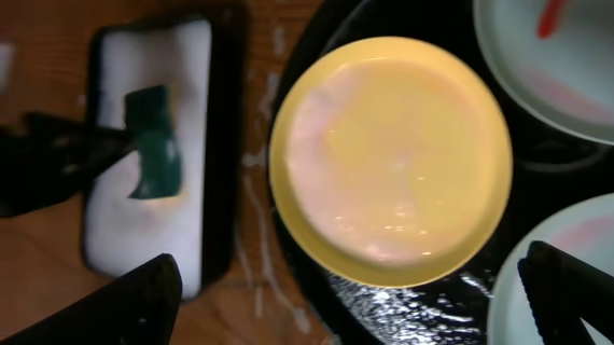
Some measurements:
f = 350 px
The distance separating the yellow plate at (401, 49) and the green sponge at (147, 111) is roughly 262 millimeters.
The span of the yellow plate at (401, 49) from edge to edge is 185 millimeters.
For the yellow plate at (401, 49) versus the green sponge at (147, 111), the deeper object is the green sponge.
